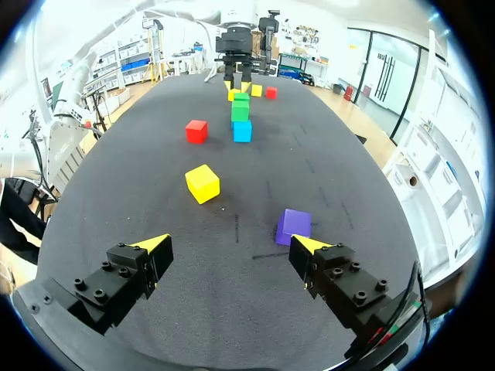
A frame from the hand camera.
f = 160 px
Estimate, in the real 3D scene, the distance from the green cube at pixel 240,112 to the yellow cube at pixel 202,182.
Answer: ~158 millimetres
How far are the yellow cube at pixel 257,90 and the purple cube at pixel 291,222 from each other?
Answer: ~426 millimetres
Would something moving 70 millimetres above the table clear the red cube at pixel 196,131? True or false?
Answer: True
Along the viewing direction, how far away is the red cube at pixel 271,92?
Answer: ~432 millimetres
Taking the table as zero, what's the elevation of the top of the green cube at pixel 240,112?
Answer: ~54 millimetres
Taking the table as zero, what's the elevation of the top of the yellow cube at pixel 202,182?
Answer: ~31 millimetres
